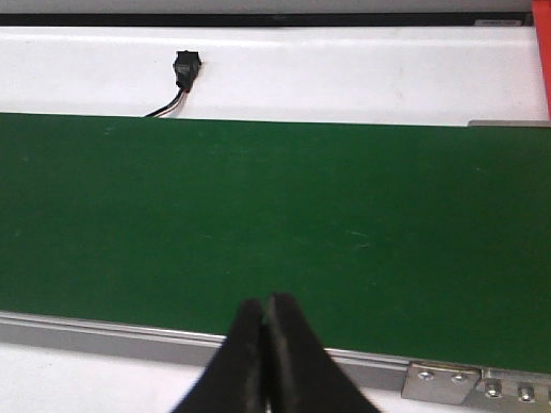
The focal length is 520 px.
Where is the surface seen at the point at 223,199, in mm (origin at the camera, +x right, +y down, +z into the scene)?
(-33, -4, 325)

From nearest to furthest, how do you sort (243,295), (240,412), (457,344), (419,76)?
1. (240,412)
2. (457,344)
3. (243,295)
4. (419,76)

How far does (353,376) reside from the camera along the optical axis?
299 millimetres

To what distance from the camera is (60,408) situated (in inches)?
13.31

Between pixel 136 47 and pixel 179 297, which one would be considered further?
pixel 136 47

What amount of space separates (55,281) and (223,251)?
0.330ft

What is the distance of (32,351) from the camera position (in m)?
0.360

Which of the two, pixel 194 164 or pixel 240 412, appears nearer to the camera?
pixel 240 412

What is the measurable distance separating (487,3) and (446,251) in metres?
0.280

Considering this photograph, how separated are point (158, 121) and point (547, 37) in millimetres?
307

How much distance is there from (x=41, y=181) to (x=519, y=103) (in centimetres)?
36.2

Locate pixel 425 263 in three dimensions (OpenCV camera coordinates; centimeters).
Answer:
(8.1, 3.1, 28.8)

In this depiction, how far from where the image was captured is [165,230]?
31.9 centimetres

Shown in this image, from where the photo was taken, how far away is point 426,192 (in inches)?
12.20

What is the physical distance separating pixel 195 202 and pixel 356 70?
0.709ft

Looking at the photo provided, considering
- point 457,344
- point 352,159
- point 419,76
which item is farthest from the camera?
point 419,76

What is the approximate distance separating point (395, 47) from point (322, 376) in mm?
436

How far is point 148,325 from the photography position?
0.289 meters

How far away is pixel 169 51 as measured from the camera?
50.4cm

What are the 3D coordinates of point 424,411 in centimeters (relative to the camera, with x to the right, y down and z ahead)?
(8.7, 11.9, 31.3)

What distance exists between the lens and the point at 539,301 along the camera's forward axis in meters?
0.270

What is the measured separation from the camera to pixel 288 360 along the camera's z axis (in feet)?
0.284

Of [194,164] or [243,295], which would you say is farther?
[194,164]
